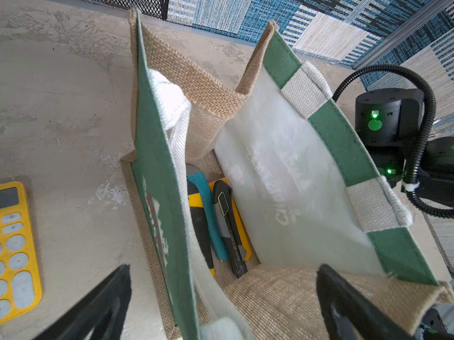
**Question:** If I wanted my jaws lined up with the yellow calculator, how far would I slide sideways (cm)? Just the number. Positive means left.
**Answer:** +24.3

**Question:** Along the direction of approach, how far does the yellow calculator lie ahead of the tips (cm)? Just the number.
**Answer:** 7.2

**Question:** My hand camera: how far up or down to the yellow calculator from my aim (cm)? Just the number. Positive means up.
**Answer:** -10.3

